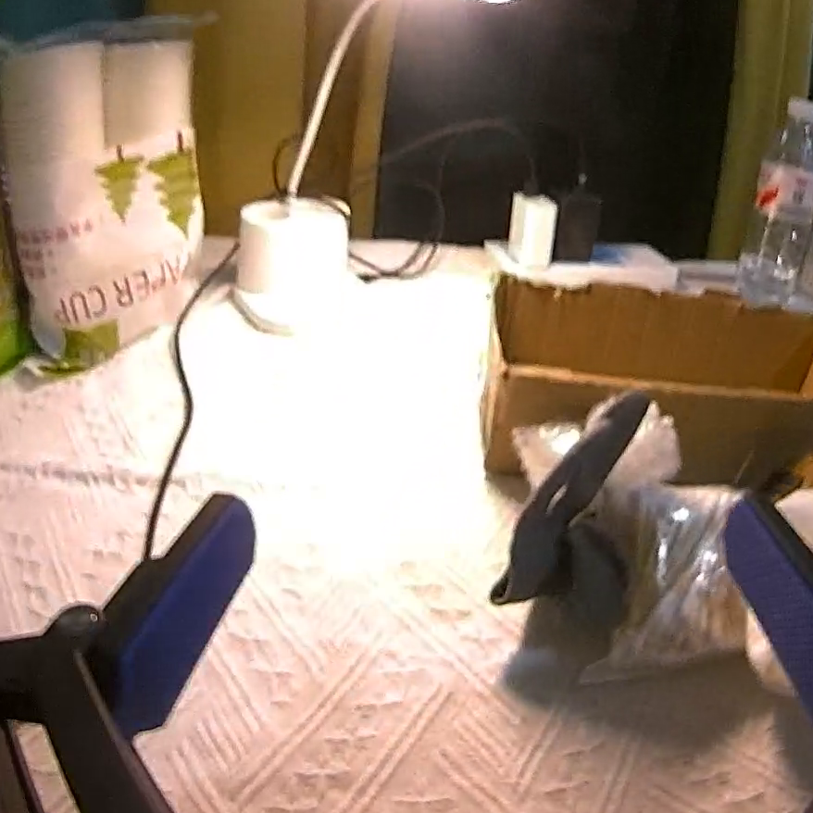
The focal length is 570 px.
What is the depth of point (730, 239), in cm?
111.9
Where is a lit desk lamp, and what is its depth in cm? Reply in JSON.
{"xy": [295, 254], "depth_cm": 41.3}
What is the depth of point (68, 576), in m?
0.183
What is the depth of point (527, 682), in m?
0.189
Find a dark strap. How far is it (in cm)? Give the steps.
Location: (573, 494)
Opposite edges: (520, 602), (611, 402)
Apparent size = sqrt((611 - 520)^2 + (602 - 402)^2) = 220 px
Actual size ≈ 8.3 cm
Depth = focal length * actual size / apparent size = 570 * 8.3 / 220 = 21.5 cm
